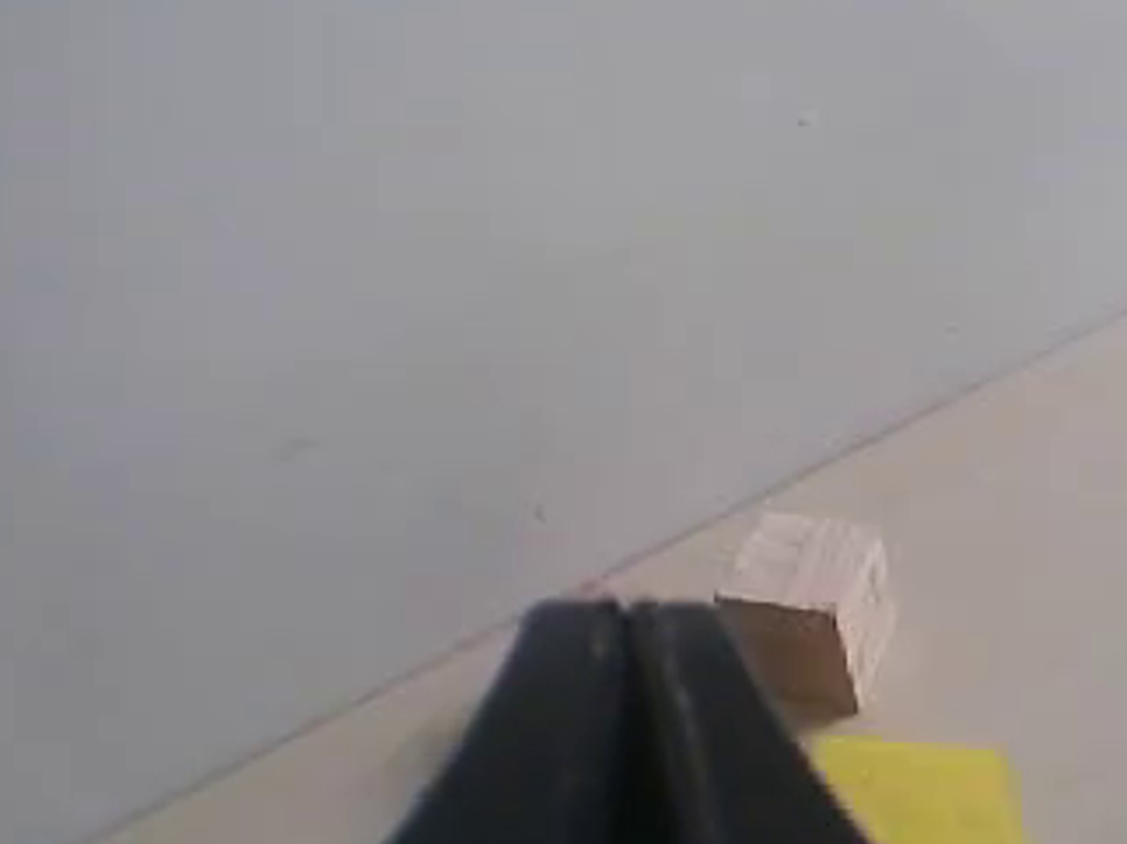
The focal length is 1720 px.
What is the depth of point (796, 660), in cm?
64.7
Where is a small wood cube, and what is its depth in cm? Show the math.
Position in the image: (806, 597)
Endpoints: (730, 579), (886, 644)
Apparent span = sqrt((886 - 730)^2 + (644 - 579)^2) = 169 px
Physical span ≈ 6.5 cm
Depth = focal length * physical span / apparent span = 1720 * 6.5 / 169 = 66.2 cm
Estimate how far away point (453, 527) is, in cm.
70.7
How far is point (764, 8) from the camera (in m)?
0.675
